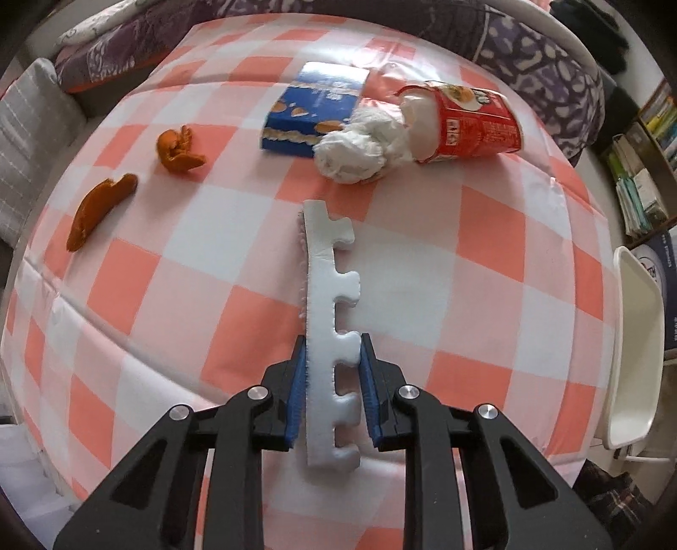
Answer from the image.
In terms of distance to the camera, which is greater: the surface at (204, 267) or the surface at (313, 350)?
The surface at (204, 267)
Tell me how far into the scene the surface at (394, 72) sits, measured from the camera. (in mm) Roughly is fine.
191 mm
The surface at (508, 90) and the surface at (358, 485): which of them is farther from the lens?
The surface at (508, 90)
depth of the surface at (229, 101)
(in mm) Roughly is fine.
181 mm
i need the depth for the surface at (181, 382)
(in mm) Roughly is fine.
120 mm
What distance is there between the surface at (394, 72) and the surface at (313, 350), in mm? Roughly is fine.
258 mm
